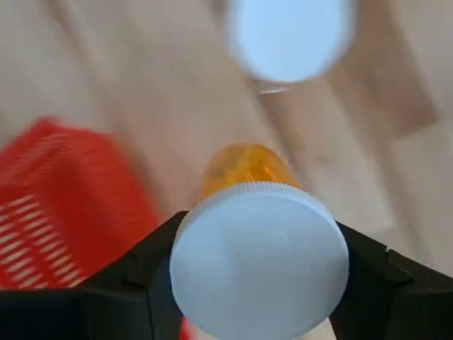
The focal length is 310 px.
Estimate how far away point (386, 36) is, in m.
0.168
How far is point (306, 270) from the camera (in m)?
0.073
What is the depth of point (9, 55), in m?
0.228
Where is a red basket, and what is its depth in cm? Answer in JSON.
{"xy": [52, 211], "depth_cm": 23.9}
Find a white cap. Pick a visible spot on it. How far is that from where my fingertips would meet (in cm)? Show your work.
Where the fingertips would meet: pixel (252, 223), depth: about 10.9 cm
White cap: pixel (260, 255), depth: about 7.2 cm
Ahead = object depth - fingertip depth = 7.2 - 10.9 = -3.7 cm
Right of the fingertips: about -0.2 cm
Down from the fingertips: about 0.1 cm
Distance = sqrt(ahead^2 + right^2 + down^2) = sqrt((-3.7)^2 + (-0.2)^2 + 0.1^2) = 3.7 cm
